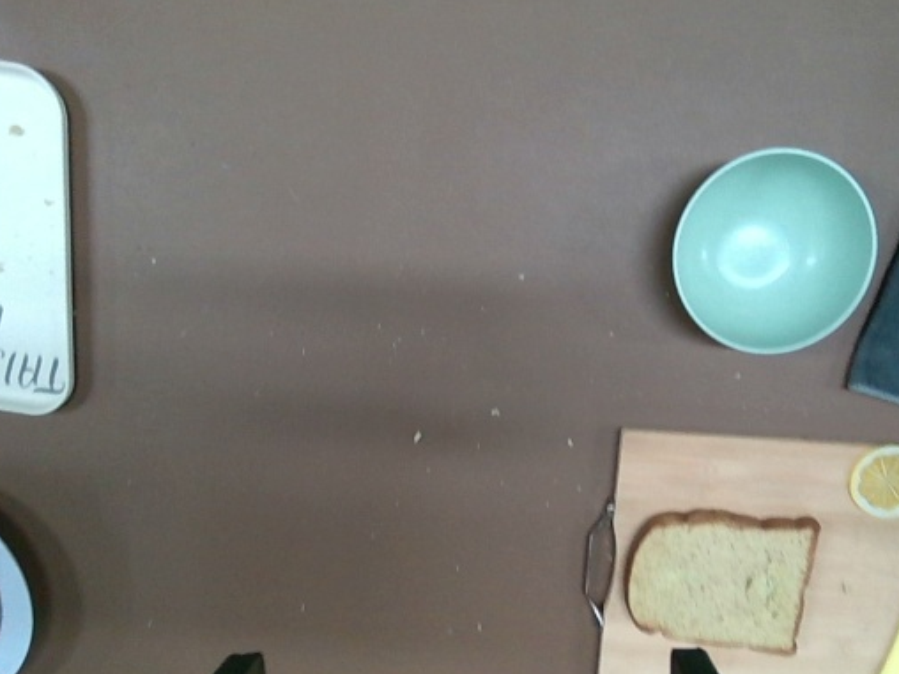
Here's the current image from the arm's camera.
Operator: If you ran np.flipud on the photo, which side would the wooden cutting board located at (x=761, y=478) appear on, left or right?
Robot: right
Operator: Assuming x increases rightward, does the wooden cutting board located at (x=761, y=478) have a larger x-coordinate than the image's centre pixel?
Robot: yes
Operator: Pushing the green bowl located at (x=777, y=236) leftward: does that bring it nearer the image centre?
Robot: yes
